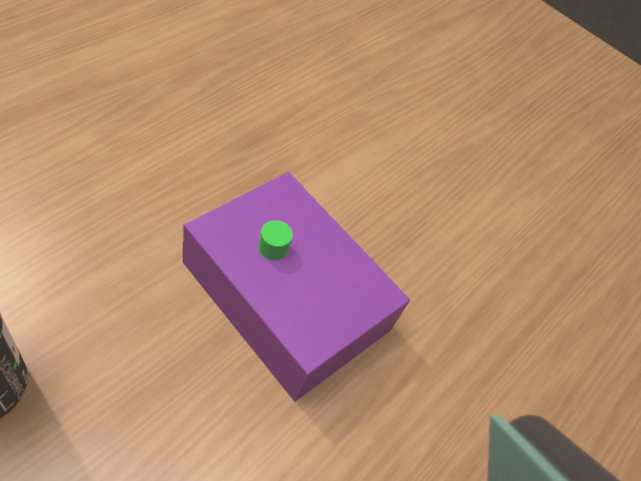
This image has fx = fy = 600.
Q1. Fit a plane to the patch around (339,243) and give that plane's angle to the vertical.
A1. 90°

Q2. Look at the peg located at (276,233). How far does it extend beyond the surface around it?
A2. 0.016m

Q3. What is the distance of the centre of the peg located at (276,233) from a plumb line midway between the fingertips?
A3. 0.193m

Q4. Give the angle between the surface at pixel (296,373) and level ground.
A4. 89°

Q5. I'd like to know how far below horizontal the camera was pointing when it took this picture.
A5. 53°

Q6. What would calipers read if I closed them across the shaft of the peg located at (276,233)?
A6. 0.020m

